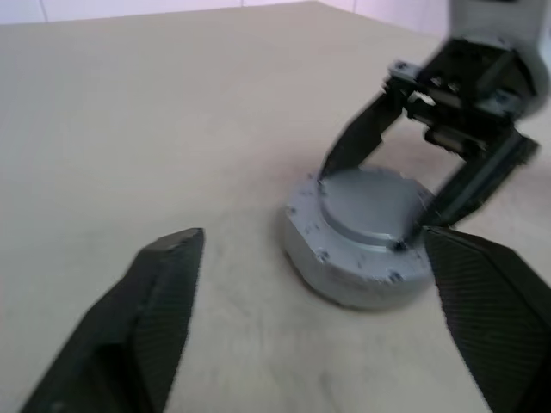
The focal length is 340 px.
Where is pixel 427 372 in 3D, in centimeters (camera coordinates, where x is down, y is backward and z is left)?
(6.6, -13.6, -6.2)

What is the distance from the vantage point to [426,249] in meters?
0.101

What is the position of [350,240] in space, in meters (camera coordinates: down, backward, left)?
(0.015, -0.156, -0.035)

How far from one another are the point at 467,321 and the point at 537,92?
0.140m

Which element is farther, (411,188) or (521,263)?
(411,188)

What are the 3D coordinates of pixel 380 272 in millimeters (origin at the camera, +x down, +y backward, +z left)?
(27, -143, -45)

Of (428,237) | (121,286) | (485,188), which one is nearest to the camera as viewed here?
(121,286)

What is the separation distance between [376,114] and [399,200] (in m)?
0.053

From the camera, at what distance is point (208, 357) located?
0.135m

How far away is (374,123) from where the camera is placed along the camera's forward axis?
0.622ft

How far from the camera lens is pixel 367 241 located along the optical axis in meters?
0.153

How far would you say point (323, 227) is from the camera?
16.2 cm

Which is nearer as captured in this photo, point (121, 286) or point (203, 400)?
point (121, 286)

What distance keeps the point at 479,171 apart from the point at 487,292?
8.5cm

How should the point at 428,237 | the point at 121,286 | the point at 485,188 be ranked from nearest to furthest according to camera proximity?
1. the point at 121,286
2. the point at 428,237
3. the point at 485,188

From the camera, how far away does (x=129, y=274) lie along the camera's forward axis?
69 millimetres

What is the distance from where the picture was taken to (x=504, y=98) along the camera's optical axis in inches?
5.91

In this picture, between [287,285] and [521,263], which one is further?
[287,285]

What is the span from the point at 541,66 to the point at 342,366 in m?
0.160

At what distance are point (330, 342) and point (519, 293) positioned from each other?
94mm

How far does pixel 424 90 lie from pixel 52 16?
0.573 metres

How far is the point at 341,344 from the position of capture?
0.144 metres

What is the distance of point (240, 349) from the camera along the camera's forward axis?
0.139 m
